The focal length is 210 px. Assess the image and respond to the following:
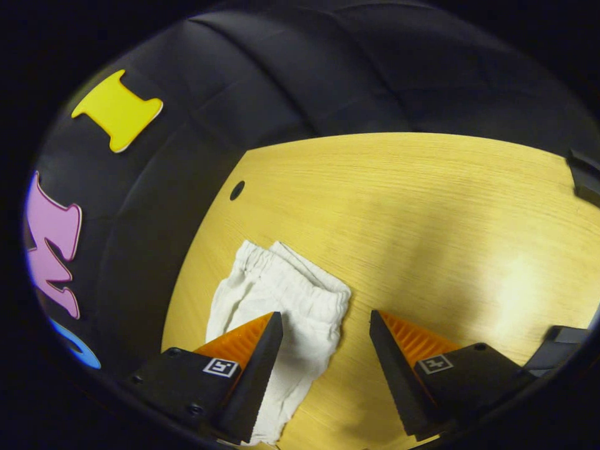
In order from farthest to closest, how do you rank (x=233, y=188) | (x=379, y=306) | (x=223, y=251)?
(x=233, y=188) > (x=223, y=251) > (x=379, y=306)

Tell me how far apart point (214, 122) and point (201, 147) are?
92 millimetres

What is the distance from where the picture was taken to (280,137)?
2.040 feet

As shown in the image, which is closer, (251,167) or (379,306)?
(379,306)

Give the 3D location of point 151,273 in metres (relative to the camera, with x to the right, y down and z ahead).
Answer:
(-0.433, 0.152, 0.444)

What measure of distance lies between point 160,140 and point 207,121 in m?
0.15

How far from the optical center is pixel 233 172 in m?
0.57

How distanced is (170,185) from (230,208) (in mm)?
198

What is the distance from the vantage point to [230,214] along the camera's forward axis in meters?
0.42

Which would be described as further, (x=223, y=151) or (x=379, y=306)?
(x=223, y=151)

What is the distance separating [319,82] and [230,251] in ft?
1.77

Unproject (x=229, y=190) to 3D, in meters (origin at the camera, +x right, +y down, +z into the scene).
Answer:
(-0.192, -0.106, 0.509)

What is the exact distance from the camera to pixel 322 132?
0.58 metres

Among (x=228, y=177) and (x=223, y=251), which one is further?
(x=228, y=177)

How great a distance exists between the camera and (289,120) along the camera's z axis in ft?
1.89

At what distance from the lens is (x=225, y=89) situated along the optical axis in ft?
1.43

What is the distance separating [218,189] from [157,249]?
0.27 meters

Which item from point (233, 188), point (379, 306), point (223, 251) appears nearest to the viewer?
point (379, 306)

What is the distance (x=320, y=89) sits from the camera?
444 millimetres

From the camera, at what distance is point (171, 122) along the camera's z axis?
36.9 centimetres

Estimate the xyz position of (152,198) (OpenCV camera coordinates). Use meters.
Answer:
(-0.381, -0.079, 0.408)

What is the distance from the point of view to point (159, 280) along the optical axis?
1.532ft

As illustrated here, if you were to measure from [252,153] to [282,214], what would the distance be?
35.5 cm
